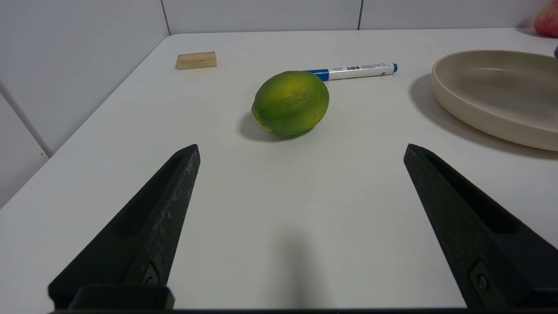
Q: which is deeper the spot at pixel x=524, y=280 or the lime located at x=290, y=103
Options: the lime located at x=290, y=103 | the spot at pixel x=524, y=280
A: the lime located at x=290, y=103
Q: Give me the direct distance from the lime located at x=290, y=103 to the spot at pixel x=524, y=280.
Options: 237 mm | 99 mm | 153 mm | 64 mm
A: 237 mm
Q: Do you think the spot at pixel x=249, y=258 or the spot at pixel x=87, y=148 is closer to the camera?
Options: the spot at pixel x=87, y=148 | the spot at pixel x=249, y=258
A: the spot at pixel x=249, y=258
